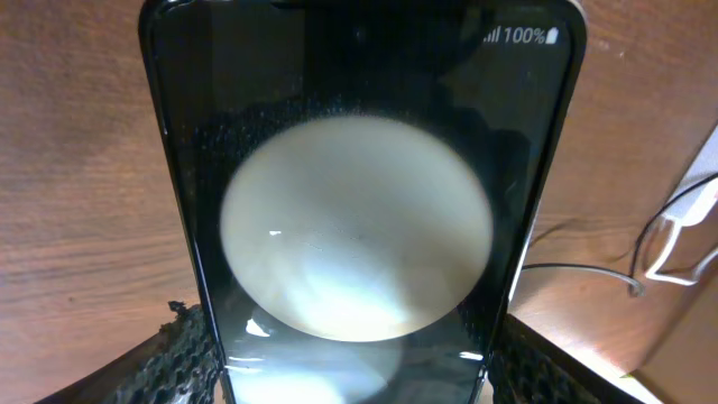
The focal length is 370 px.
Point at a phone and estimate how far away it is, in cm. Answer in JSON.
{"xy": [454, 71], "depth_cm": 6.3}
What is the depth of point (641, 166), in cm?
36.6
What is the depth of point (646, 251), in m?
0.483
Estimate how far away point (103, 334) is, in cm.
19.2
